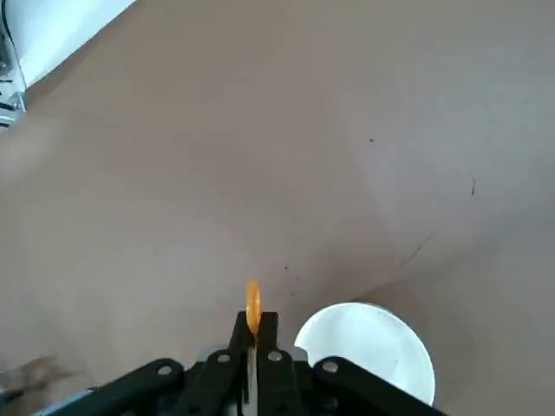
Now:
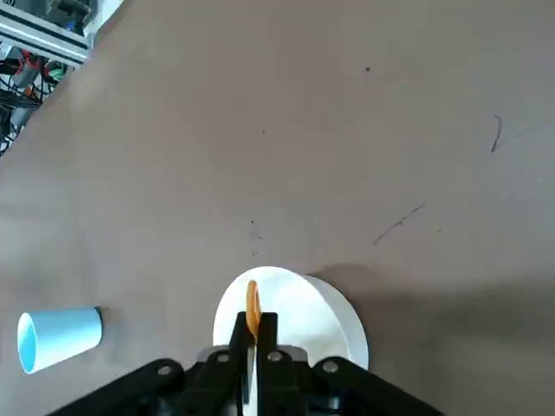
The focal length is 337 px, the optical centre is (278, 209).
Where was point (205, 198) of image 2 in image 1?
[228, 253]
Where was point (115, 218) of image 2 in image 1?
[103, 289]
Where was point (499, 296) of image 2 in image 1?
[497, 285]
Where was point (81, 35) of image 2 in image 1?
[1, 93]
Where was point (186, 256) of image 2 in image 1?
[214, 310]
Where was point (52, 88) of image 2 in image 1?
out of view
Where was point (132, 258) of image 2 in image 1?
[139, 325]
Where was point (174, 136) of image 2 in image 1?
[174, 199]
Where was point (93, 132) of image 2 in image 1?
[43, 200]
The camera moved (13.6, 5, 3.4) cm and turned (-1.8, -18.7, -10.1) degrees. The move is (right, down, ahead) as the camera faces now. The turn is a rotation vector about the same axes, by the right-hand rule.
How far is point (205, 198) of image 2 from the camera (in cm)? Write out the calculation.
Same point in image 1: (228, 253)
Lens distortion: small
Without the rotation = (228, 253) rotated by (1.8, 18.7, 10.1) degrees = (332, 243)
Shift in x = 332 - 205 = 127 px
Pixels from centre = 332 - 278 = 54 px
Depth = (focal length * move right - pixels from centre * move ahead) / shift = (337 * 13.6 - 54 * 3.4) / 127 = (4583.2 - 183.6) / 127 = 4399.6 / 127 = 34.6 cm
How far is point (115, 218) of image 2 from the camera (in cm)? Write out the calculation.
Same point in image 1: (103, 289)
Lens distortion: small
Without the rotation = (103, 289) rotated by (1.8, 18.7, 10.1) degrees = (217, 251)
Shift in x = 217 - 115 = 102 px
Pixels from centre = 217 - 278 = -61 px
Depth = (focal length * move right - pixels from centre * move ahead) / shift = (337 * 13.6 - (-61) * 3.4) / 102 = (4583.2 - (-207.4)) / 102 = 4790.6 / 102 = 47.0 cm
